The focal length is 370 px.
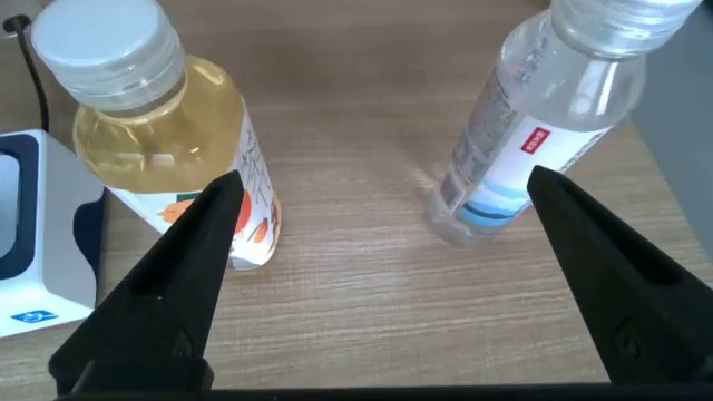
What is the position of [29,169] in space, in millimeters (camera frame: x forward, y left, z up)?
(216, 195, 18)

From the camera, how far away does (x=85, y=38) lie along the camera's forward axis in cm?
10.6

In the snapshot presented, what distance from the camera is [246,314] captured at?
0.254m

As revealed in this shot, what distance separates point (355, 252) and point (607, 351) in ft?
0.666

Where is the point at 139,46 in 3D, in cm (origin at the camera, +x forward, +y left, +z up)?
(10.8, 6.4, 4.6)

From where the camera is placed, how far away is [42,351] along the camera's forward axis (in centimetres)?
23.7

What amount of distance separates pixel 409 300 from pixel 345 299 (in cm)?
4.6

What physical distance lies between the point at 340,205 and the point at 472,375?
0.511ft

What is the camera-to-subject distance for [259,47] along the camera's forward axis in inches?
14.35

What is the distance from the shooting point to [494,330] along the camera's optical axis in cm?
26.0

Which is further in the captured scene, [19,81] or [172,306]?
[19,81]

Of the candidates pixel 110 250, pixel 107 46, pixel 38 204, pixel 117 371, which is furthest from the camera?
pixel 110 250

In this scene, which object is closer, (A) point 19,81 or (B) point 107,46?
(B) point 107,46

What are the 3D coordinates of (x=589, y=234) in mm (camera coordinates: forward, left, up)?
(89, -58, -9)

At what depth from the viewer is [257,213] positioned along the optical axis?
20.3cm

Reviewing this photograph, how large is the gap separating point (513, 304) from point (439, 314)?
0.057 meters

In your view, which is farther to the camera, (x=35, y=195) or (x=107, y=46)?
(x=35, y=195)

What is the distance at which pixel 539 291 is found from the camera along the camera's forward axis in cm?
27.4

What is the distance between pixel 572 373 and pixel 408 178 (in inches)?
7.27

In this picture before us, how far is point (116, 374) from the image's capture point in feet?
0.200

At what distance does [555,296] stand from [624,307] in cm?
22.1

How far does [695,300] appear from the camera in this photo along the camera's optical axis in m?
0.071

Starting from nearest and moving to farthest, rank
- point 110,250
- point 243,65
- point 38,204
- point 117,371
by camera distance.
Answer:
point 117,371
point 38,204
point 110,250
point 243,65
